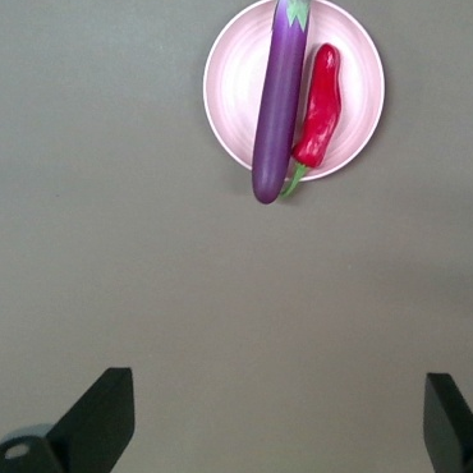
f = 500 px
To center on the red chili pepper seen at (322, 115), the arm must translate right.
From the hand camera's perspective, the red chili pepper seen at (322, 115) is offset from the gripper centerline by 134 millimeters up.
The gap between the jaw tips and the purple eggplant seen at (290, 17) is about 417 millimeters.
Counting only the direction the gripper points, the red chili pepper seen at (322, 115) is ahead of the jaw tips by 376 millimeters.
